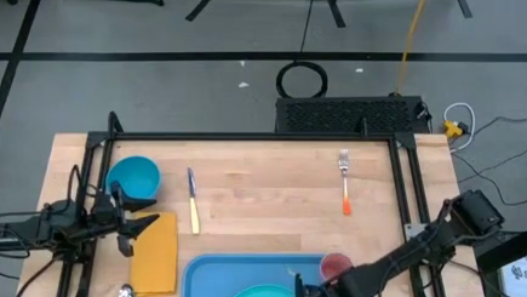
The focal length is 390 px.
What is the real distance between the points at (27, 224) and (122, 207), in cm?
21.0
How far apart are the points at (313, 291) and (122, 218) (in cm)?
47.0
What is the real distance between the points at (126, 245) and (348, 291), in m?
0.463
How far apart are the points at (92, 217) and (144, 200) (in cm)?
11.9
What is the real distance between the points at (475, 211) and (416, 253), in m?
0.125
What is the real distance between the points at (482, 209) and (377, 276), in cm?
21.3
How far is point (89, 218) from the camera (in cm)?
86.1
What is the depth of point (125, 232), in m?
0.849
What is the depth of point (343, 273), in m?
0.741
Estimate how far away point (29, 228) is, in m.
0.858
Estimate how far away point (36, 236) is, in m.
0.847
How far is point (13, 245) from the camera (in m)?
0.912
